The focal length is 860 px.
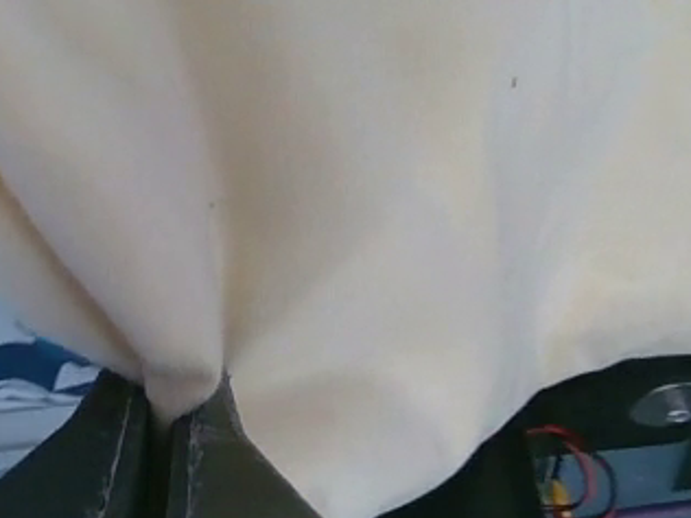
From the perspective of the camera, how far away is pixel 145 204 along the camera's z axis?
0.408 feet

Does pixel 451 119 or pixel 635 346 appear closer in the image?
pixel 451 119

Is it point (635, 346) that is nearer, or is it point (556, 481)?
point (635, 346)

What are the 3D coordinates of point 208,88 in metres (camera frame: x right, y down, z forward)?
(-0.023, -0.029, 0.144)

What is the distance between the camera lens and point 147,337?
121 mm

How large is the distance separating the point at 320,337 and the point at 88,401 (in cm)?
7.0

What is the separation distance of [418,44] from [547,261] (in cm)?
8.8

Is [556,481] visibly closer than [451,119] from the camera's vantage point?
No

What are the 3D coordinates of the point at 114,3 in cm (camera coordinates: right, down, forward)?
(-3.4, -3.8, 12.5)

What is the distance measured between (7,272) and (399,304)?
0.297 ft

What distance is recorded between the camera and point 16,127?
114 millimetres

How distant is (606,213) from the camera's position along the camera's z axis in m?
0.24

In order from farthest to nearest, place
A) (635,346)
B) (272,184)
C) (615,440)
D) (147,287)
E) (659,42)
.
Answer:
(615,440) > (635,346) > (659,42) > (272,184) > (147,287)

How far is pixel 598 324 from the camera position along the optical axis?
10.28 inches

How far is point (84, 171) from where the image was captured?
11.8 cm

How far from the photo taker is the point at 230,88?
0.482ft

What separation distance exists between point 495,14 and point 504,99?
0.062 ft

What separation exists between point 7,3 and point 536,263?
155mm

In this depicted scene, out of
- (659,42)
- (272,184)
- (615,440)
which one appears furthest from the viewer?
(615,440)

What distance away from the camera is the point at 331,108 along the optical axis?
0.523ft

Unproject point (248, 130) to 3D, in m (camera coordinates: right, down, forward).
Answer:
(-0.017, -0.023, 0.151)

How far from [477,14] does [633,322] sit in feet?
0.41

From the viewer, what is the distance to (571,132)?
20.9 cm
